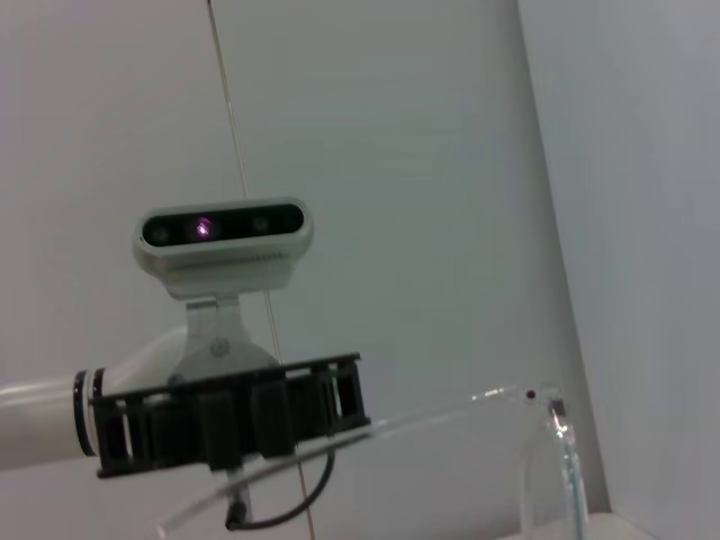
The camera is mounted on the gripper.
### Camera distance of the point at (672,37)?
Around 22.0 inches

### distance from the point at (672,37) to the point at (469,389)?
Around 17.8 inches

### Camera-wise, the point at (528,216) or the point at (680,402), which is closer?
The point at (680,402)

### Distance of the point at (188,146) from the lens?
Around 30.6 inches

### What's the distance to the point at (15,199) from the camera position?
Around 29.7 inches

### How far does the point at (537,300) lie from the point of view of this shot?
Around 33.2 inches

